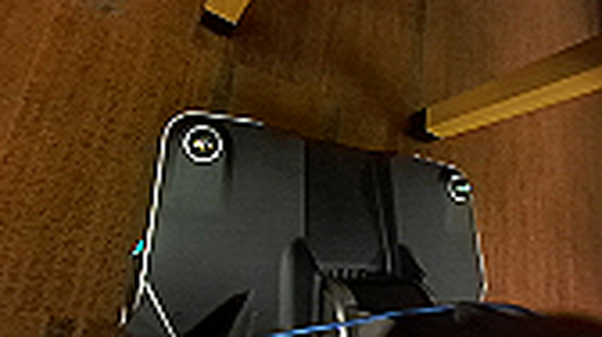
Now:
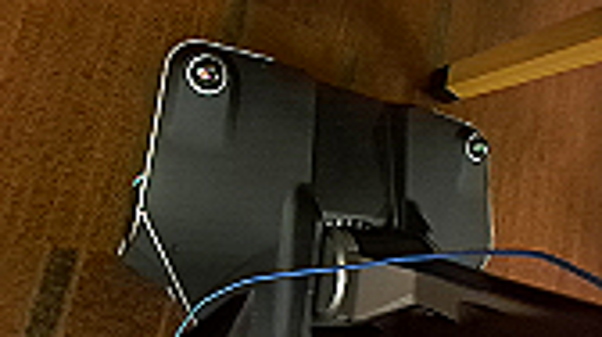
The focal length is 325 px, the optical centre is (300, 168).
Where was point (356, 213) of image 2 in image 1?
[351, 263]
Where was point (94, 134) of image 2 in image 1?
[93, 199]
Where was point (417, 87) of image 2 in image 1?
[398, 130]
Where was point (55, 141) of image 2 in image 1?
[54, 210]
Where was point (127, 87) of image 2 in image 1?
[124, 153]
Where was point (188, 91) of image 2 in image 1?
[185, 160]
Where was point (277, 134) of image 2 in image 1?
[271, 193]
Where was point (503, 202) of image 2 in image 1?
[493, 233]
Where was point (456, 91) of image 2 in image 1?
[435, 131]
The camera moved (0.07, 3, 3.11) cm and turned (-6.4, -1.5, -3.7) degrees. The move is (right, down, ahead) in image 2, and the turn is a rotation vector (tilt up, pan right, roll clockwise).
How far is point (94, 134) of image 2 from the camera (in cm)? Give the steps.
Match in image 1: (93, 199)
Lens distortion: small
With the camera's turn undone = (93, 199) rotated by (6.4, 1.5, 3.7) degrees = (105, 150)
Shift in y = 150 − 134 = 16 px
Pixels from centre = 150 − 168 = -18 px
Depth = (focal length × move down − pixels from centre × move ahead) / shift = (325 × 3 − (-18) × 3.11) / 16 = (975 − (-55.98)) / 16 = 1030.98 / 16 = 64.4 cm
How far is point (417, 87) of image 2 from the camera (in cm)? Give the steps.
Match in image 1: (398, 130)
Lens distortion: small
With the camera's turn undone = (398, 130) rotated by (6.4, 1.5, 3.7) degrees = (413, 99)
Shift in y = 99 − 87 = 12 px
Pixels from centre = 99 − 168 = -69 px
Depth = (focal length × move down − pixels from centre × move ahead) / shift = (325 × 3 − (-69) × 3.11) / 12 = (975 − (-214.59)) / 12 = 1189.59 / 12 = 99.1 cm
